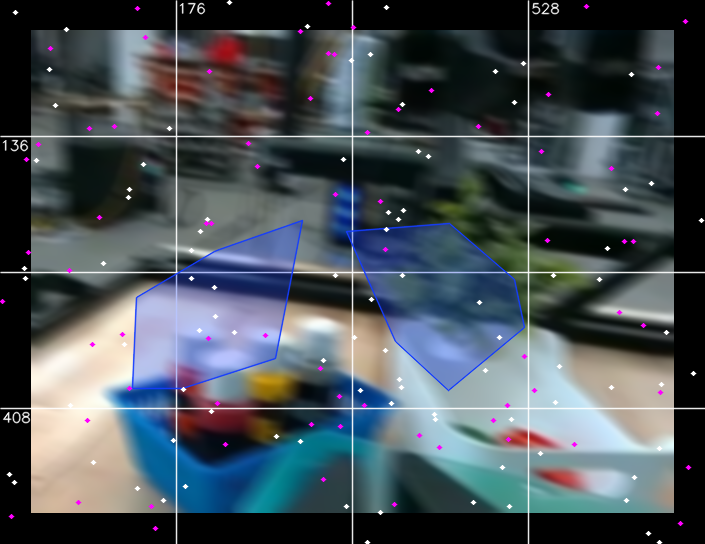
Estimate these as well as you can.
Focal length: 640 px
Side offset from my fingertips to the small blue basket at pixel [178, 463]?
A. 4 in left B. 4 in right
A. 4 in left

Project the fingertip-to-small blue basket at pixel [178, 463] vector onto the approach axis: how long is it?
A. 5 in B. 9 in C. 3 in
B. 9 in

